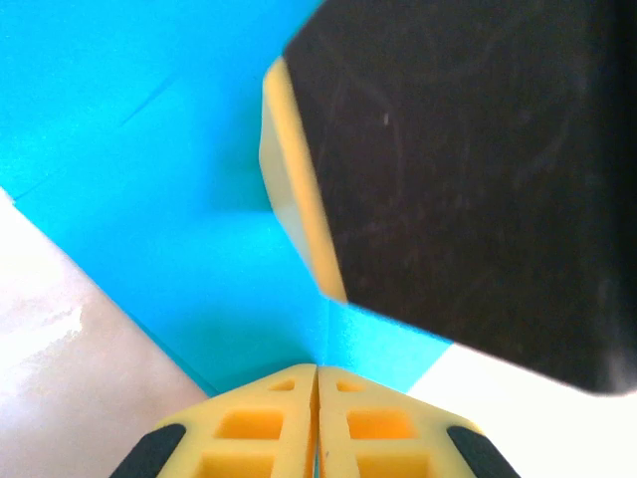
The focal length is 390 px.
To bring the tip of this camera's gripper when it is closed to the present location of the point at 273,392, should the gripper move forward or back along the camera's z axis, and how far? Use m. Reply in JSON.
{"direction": "back", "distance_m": 0.019}

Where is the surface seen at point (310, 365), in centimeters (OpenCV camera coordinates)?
(0.0, 2.8, 8.8)

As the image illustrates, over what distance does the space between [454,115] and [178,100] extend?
0.212ft

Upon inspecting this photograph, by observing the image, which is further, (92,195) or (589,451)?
(589,451)

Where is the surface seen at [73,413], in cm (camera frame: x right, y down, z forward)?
(-4.6, 3.3, 7.5)

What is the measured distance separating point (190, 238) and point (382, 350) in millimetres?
55

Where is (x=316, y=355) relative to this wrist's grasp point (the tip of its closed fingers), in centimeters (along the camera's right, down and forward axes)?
(0.0, -0.7, 0.0)

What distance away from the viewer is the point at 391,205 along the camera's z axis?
0.05 m

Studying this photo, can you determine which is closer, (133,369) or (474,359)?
(133,369)

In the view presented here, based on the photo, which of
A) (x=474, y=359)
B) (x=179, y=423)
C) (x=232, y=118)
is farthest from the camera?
(x=474, y=359)

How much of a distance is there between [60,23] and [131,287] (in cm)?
5.3

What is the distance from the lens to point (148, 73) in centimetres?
8.1

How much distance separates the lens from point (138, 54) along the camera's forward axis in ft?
0.26

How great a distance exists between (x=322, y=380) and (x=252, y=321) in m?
0.02

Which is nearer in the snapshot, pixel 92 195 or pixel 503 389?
pixel 92 195

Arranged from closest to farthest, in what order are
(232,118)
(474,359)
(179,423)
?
(179,423)
(232,118)
(474,359)

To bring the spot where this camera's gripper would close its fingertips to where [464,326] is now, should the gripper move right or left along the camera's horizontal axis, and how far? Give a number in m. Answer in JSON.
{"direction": "right", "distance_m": 0.016}

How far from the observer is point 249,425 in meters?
0.07

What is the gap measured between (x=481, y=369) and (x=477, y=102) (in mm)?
98

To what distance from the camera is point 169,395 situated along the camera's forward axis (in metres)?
0.08

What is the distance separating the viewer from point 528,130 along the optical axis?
1.29 inches

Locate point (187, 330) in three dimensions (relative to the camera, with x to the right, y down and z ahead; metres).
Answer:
(-0.026, 0.019, 0.083)

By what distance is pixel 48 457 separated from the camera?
7.3 cm

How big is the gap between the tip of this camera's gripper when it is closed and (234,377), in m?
0.02

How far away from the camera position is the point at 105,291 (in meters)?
0.08

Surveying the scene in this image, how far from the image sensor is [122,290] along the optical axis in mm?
78
